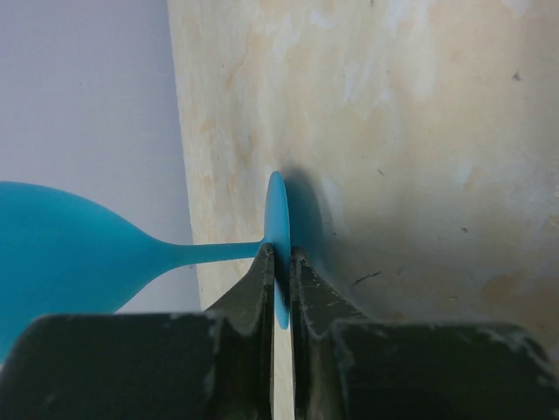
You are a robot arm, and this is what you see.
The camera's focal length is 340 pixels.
Q: Depth to point (x=134, y=134), please.
A: The camera is 497mm from point (x=134, y=134).
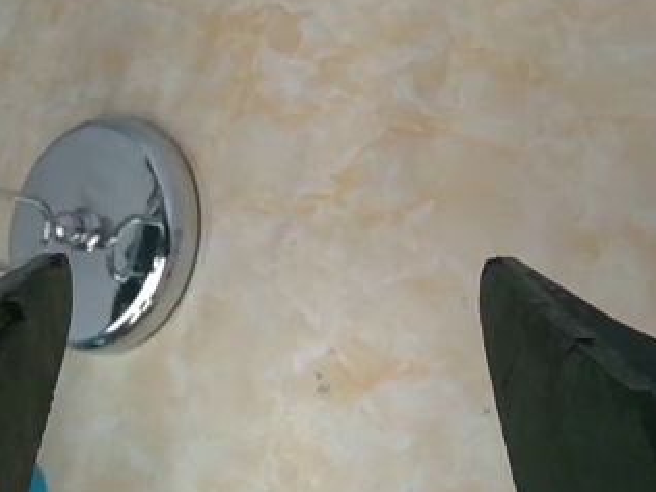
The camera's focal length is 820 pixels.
Q: Depth to point (x=86, y=94), please.
A: The camera is 538mm from point (x=86, y=94).
